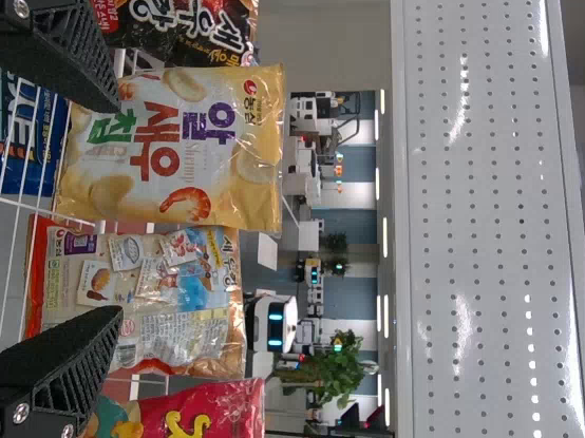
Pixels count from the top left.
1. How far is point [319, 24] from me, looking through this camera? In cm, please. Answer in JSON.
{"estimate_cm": 198.7}
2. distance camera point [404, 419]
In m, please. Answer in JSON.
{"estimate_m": 0.415}
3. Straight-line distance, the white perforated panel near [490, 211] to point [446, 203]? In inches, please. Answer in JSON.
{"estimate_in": 1.8}
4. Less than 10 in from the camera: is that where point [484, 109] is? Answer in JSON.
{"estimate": false}
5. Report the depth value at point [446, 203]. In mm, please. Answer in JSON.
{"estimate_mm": 444}
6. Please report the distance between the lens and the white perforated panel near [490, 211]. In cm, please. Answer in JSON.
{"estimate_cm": 43.8}
